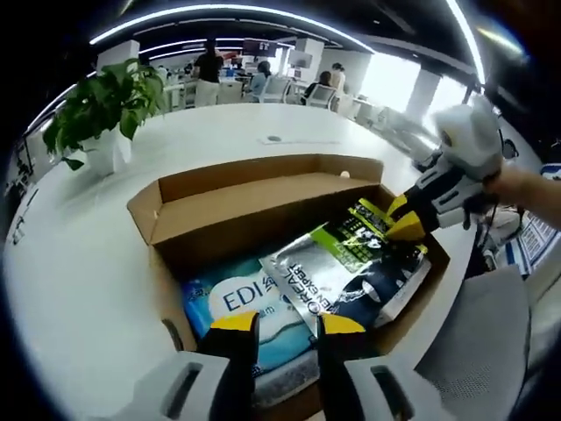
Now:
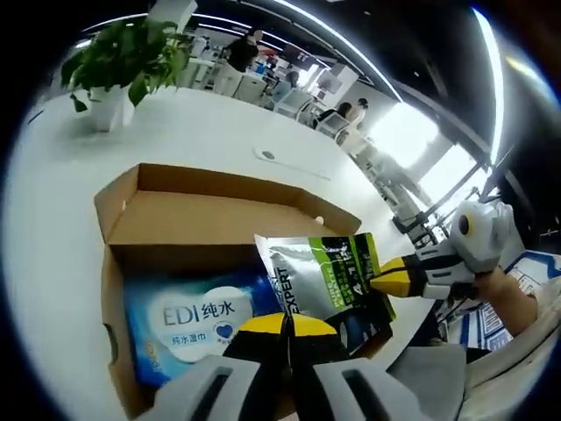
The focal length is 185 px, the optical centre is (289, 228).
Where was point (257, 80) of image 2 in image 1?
[231, 82]
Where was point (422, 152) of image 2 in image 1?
[413, 93]
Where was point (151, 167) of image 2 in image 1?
[169, 178]
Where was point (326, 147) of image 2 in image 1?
[324, 117]
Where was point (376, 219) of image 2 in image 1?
[397, 168]
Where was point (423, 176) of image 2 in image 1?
[425, 116]
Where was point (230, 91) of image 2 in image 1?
[212, 102]
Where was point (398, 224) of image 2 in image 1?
[418, 166]
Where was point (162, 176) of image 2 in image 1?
[184, 183]
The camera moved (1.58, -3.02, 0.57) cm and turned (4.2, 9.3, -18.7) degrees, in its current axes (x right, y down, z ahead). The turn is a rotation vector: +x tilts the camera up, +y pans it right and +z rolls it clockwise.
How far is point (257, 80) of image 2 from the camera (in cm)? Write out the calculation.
In image 1: (231, 82)
Lens distortion: too large to triangulate
Depth by eye ≈ 208.5 cm
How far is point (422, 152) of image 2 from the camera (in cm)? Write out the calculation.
In image 1: (413, 93)
Lens distortion: too large to triangulate
Depth by eye ≈ 335.2 cm
